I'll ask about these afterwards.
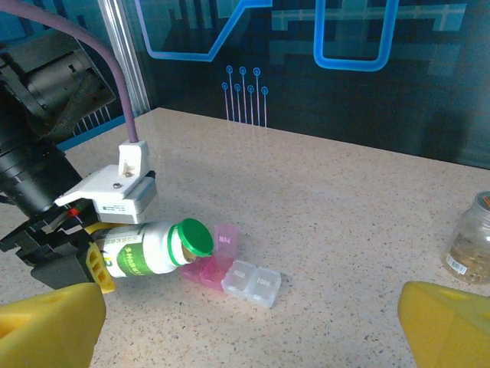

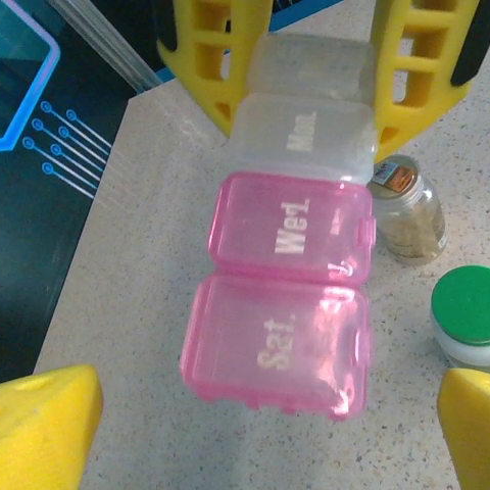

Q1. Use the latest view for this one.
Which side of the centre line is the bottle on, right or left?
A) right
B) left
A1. A

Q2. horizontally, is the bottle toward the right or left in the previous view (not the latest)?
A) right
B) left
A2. B

